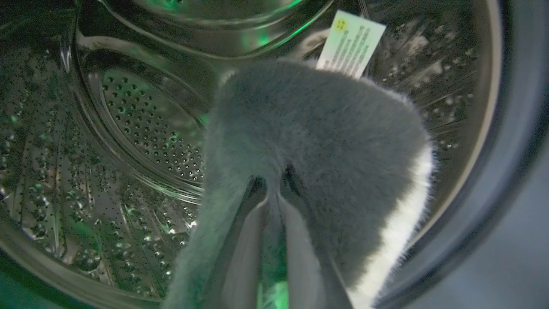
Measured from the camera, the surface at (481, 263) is 0.136 m away.
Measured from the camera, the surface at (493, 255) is 0.131 m away.
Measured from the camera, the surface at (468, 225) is 0.149 m away.
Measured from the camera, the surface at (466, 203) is 0.152 m away.
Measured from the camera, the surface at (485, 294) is 0.130 m away.
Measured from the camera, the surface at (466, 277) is 0.142 m away.
